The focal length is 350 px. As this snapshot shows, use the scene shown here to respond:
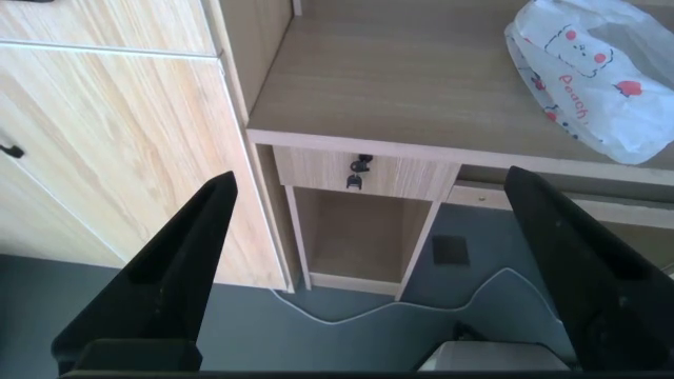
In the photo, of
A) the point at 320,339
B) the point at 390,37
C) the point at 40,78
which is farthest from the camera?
the point at 320,339

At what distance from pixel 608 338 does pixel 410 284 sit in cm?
110.2

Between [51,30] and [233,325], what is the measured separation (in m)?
0.942

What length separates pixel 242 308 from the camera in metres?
1.133

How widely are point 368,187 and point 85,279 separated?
47.33 inches

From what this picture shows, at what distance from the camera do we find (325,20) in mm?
630

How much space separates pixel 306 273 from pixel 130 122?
2.148 feet

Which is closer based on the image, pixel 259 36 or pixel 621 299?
pixel 621 299

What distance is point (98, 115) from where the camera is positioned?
1.638 ft

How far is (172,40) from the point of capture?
1.280ft

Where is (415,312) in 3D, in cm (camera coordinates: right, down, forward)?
(25.8, 37.7, 109.4)

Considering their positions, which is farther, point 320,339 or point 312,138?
point 320,339

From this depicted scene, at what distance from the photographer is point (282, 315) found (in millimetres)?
1116

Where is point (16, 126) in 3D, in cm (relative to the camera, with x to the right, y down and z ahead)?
(-52.4, -11.3, 54.5)

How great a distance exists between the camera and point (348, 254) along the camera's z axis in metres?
1.053

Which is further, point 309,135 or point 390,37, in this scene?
point 390,37

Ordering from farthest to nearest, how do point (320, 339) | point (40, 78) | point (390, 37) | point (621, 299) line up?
point (320, 339) → point (390, 37) → point (40, 78) → point (621, 299)

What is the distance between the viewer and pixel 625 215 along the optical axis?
0.538 meters

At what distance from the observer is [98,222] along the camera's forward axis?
2.755 ft

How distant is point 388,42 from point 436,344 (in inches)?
34.55

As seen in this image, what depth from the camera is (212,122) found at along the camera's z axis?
1.604 feet

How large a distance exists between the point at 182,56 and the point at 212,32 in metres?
0.054

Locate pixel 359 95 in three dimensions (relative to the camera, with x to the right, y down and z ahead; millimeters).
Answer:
(37, -154, 519)
